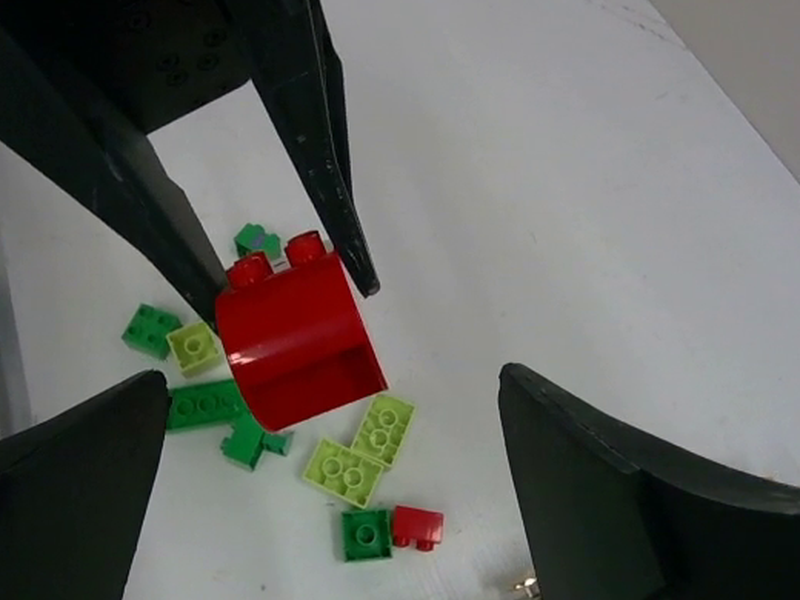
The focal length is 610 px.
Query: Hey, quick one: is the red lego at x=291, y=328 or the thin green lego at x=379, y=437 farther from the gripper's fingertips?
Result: the thin green lego
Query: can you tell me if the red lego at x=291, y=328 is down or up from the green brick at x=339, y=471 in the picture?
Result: up
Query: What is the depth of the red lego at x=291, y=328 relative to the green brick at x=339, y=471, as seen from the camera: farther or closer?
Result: closer
